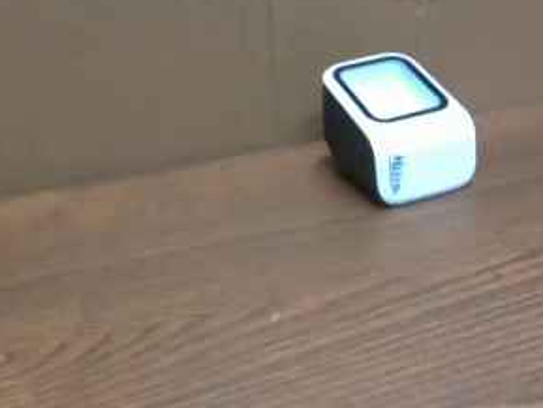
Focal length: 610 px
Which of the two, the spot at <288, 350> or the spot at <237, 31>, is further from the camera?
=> My answer is the spot at <237, 31>.
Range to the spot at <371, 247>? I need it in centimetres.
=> Roughly 46.2 cm.
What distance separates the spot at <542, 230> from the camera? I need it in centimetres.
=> It's 46.6 cm away.
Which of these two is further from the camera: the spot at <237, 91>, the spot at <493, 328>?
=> The spot at <237, 91> is deeper.
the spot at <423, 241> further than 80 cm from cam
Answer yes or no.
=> No.
